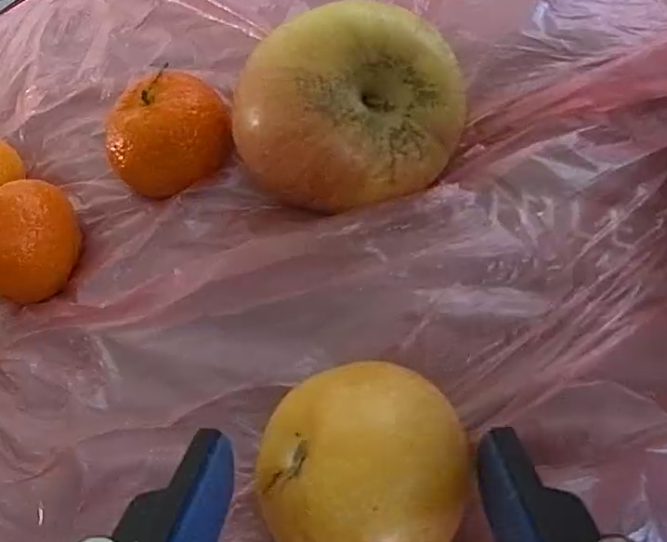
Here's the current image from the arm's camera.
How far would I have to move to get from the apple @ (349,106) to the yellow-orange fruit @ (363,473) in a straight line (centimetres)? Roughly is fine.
10 cm
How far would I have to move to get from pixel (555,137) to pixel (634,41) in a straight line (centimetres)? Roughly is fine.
6 cm
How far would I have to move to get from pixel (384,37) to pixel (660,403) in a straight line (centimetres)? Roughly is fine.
12 cm
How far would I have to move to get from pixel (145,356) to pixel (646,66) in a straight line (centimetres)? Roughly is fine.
19 cm
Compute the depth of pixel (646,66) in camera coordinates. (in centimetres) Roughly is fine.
17 cm
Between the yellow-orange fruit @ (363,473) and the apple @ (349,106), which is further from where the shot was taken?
The apple
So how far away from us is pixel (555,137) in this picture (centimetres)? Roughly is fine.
17 cm
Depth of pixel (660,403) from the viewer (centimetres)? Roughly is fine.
12 cm
